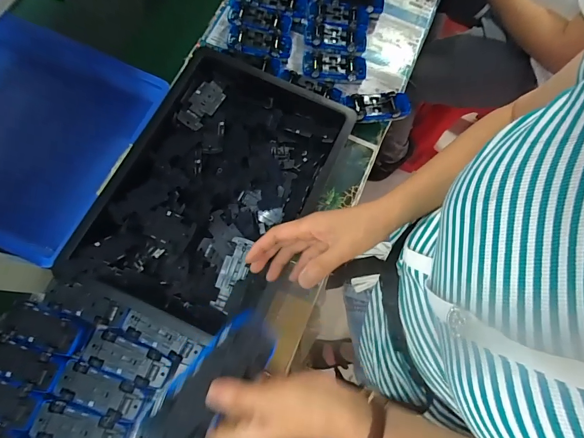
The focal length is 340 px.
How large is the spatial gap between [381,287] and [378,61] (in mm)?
547

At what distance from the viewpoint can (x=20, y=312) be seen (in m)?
0.542

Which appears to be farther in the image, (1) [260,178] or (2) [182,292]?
(1) [260,178]

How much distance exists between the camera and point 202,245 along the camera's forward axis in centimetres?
54.2

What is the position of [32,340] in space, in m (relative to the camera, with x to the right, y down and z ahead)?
(-0.405, 0.190, 0.528)

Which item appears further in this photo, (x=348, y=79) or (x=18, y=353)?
(x=348, y=79)

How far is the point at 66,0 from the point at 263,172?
64.3cm

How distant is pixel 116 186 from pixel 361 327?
424 millimetres

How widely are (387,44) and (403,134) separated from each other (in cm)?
42.9

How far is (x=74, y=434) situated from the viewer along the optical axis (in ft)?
1.627

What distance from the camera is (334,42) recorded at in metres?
0.703

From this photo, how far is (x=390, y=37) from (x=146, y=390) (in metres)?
0.825

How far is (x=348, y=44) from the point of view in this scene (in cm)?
70.7

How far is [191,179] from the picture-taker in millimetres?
555

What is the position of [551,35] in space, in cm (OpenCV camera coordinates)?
(56.7, -40.0, 74.0)

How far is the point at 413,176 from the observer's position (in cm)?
36.4

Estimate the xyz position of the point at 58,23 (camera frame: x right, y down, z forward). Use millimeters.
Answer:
(-513, -430, 746)

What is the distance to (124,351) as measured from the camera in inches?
20.61

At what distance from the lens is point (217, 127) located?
61.2 cm

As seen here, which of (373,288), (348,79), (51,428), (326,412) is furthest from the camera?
(348,79)

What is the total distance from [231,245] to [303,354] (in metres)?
0.826

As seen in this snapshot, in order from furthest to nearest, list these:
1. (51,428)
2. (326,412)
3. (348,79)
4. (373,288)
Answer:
(348,79) > (51,428) > (373,288) > (326,412)

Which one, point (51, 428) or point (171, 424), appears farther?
point (51, 428)
